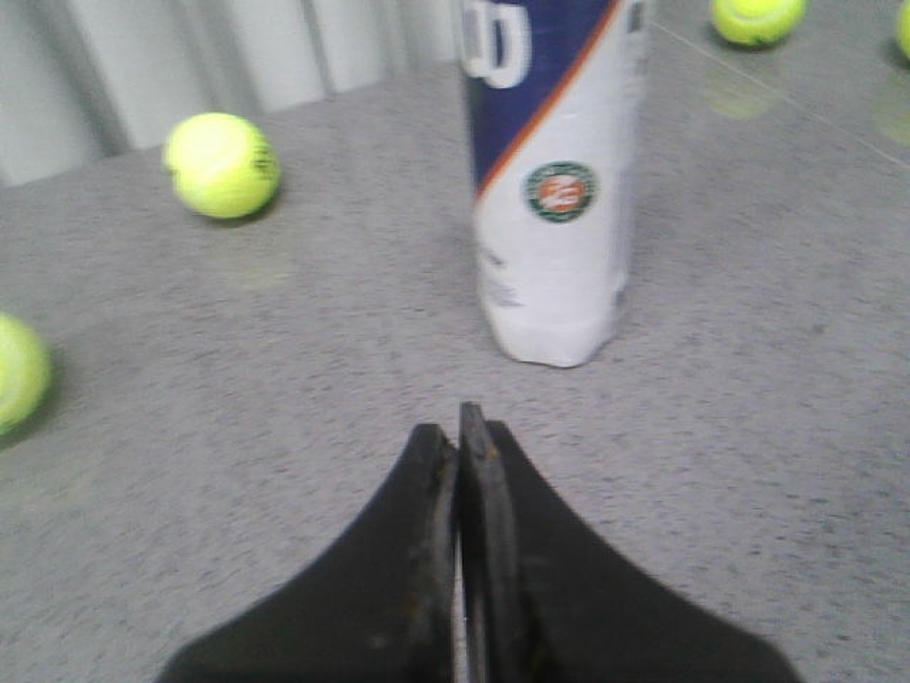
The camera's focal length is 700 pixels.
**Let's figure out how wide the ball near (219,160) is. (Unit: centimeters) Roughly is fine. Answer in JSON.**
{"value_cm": 7}

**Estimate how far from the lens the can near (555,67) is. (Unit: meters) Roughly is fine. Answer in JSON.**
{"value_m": 0.23}

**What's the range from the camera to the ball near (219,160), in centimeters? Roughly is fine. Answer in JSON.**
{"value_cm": 44}

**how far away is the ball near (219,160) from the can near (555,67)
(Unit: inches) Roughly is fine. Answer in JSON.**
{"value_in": 11}

